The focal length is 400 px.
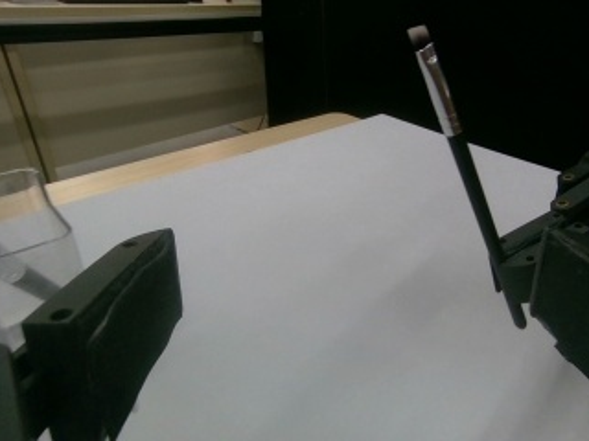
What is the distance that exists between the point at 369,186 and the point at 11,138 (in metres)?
1.283

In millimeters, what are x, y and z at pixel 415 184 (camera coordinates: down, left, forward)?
(-42, -140, 457)

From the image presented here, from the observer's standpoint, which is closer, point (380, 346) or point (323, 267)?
point (380, 346)

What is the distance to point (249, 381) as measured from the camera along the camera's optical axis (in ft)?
0.768

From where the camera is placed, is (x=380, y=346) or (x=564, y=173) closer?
(x=564, y=173)

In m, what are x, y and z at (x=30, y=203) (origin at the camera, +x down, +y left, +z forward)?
(-0.010, 0.149, 0.233)

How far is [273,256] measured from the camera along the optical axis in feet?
1.103

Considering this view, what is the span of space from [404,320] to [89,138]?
1465 millimetres

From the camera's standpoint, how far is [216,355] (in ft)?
0.819

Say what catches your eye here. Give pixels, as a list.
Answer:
- clear box [8,228]
- brush [466,184]

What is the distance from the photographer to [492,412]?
0.719 feet

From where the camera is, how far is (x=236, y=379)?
0.236 metres

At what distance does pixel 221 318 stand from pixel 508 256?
0.186m

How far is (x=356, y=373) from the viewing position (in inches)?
9.47

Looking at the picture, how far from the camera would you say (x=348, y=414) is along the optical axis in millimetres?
218

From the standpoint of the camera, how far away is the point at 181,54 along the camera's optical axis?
61.26 inches

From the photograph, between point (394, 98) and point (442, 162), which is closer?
point (442, 162)

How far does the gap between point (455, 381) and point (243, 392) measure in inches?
4.98
